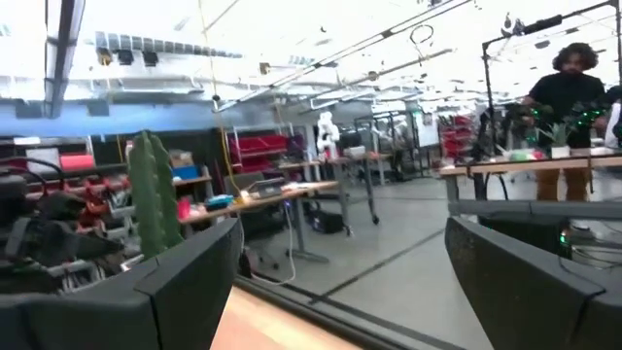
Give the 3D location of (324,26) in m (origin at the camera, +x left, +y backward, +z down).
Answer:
(-0.176, -4.560, -2.184)

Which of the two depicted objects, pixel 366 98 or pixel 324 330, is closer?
pixel 324 330

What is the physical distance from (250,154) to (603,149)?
4.088 m

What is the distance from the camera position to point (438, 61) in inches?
202.45

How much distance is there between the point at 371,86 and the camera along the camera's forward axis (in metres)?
5.504

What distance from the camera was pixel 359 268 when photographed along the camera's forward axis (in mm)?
2929

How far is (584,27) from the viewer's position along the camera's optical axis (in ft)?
9.378

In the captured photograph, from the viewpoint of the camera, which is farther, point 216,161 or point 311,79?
point 311,79

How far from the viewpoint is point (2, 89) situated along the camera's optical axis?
156.80 inches

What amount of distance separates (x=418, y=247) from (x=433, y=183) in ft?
10.046

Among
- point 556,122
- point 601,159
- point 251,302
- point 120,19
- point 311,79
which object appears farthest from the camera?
point 311,79

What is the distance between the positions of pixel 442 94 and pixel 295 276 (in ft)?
13.437

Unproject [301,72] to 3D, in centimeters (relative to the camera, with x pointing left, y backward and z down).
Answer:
(17.7, -540.1, -179.2)

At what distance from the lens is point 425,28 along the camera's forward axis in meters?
4.372

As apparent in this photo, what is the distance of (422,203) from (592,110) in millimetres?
3017

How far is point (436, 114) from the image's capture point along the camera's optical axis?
17.699 ft

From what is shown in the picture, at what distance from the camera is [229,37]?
4.522 metres

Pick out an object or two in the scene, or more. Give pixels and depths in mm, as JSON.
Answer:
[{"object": "person", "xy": [573, 97], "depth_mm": 2396}]
